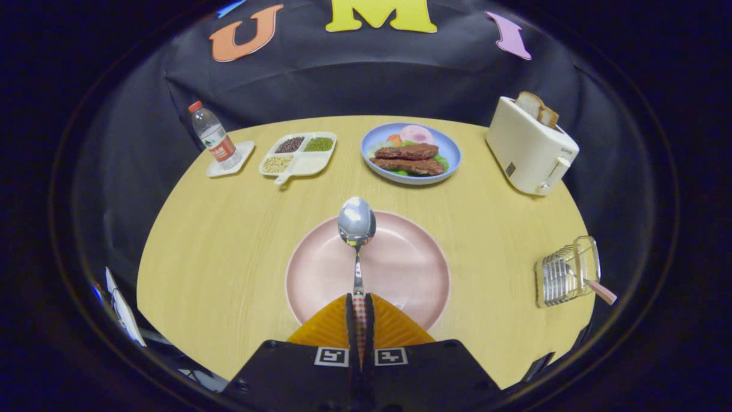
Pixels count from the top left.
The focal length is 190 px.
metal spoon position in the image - 356,224
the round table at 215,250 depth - 26.5cm
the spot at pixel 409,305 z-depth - 20.5cm
